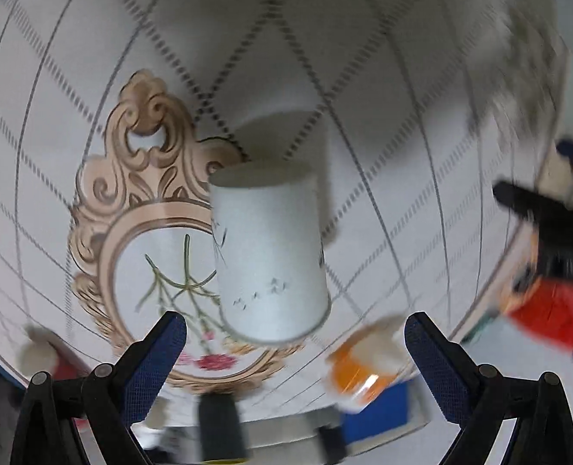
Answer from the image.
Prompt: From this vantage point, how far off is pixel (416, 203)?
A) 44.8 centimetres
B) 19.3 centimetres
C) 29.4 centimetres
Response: B

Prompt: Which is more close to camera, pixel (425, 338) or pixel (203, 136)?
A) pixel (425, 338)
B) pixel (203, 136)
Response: A

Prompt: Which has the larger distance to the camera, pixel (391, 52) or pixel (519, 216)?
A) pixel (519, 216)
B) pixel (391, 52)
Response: B

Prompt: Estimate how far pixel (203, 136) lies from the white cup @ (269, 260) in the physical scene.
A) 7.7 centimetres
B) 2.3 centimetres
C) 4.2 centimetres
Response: A

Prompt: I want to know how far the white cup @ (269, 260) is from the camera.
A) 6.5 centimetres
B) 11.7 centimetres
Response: B

